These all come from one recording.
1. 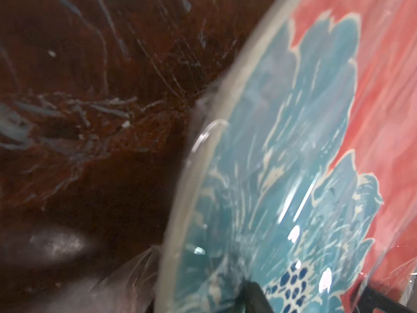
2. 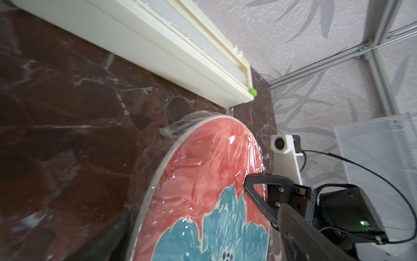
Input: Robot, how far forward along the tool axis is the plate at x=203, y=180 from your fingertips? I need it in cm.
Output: 5.0 cm
